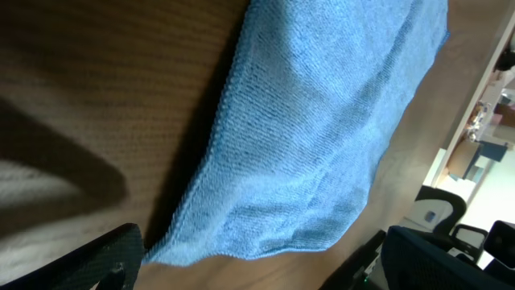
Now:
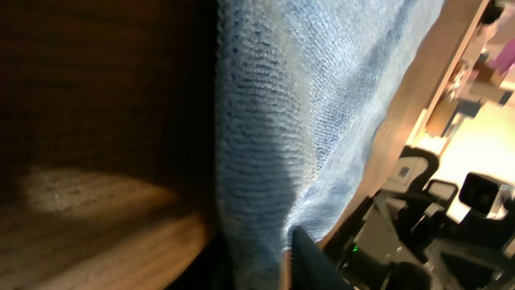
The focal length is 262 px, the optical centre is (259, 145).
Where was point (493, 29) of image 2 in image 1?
[512, 74]
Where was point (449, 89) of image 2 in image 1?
[469, 131]
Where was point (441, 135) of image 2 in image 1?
[463, 177]
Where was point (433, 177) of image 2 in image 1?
[459, 222]
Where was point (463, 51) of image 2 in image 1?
[480, 95]
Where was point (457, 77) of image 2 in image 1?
[476, 119]
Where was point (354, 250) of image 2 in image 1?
[365, 281]
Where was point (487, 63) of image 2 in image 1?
[511, 106]
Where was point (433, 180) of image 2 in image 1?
[459, 226]
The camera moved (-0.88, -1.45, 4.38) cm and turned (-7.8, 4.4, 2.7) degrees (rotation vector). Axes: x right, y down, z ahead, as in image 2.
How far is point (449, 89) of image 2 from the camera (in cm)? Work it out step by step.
Same point in image 1: (469, 131)
Lens distortion: small
Corrected for the turn = (469, 131) rotated by (7.8, -4.4, -2.7) degrees = (440, 87)
Shift in x = 440 - 449 = -9 px, too small to triangulate
Depth ≈ 107.4 cm
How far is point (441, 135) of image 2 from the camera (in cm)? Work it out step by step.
Same point in image 1: (463, 177)
Lens distortion: small
Corrected for the turn = (463, 177) rotated by (7.8, -4.4, -2.7) degrees = (432, 132)
Shift in x = 432 - 441 = -9 px, too small to triangulate
Depth ≈ 113.8 cm
